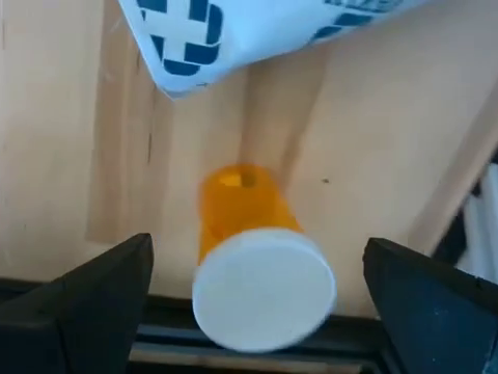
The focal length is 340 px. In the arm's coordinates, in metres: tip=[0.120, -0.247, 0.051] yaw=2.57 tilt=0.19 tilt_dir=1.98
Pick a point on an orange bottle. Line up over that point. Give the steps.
Orange bottle: pixel (250, 249)
Going straight down, the gripper lands at: (255, 239)
Offset right in the picture ≈ -0.002 m
Offset up in the picture ≈ -0.004 m
Picture right, in the arm's axes = (cos(yaw), sin(yaw)) = (cos(2.57), sin(2.57)) = (-0.841, 0.541)
Picture up, in the arm's axes = (-sin(yaw), cos(yaw)) = (-0.541, -0.841)
Move = offset right × picture right + offset up × picture up = -0.002 × (-0.841, 0.541) + (-0.004) × (-0.541, -0.841) = (0.004, 0.002) m
Target = tip + move = (0.120, -0.247) + (0.004, 0.002) = (0.124, -0.245) m
Distance to move = √(0.004² + 0.002²) = 0.004 m
Lined up to begin with (within 0.02 m)? 0.004 < 0.02, so yes
